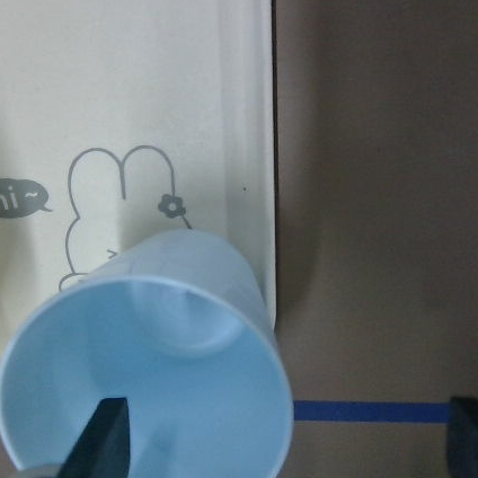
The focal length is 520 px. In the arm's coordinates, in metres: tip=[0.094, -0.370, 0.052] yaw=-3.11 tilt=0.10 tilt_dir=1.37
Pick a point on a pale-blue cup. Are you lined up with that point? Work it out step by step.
Pale-blue cup: pixel (166, 328)
Where the gripper would land: (286, 326)
Error right in the image: about -0.050 m
Error up in the image: about 0.002 m
Image right, in the arm's axes = (cos(yaw), sin(yaw)) = (cos(-3.11), sin(-3.11)) = (-1.000, -0.032)
Image up, in the arm's axes = (-sin(yaw), cos(yaw)) = (0.032, -1.000)
Move = error right * image right + error up * image up = -0.050 * (-1.000, -0.032) + 0.002 * (0.032, -1.000) = (0.050, 0.000) m
Goal = tip + move = (0.094, -0.370) + (0.050, 0.000) = (0.144, -0.370) m
Length of the move = sqrt(0.050^2 + 0.000^2) = 0.050 m
Lined up (within 0.02 m)? 0.050 >= 0.02, so no
